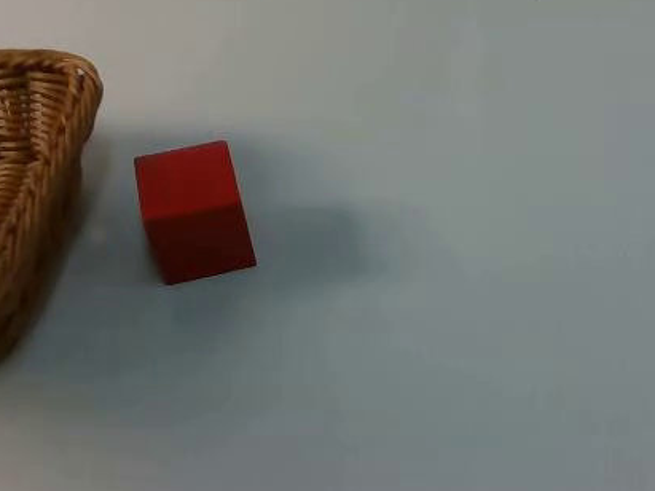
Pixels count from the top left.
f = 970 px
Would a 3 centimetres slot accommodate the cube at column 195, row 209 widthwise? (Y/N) N
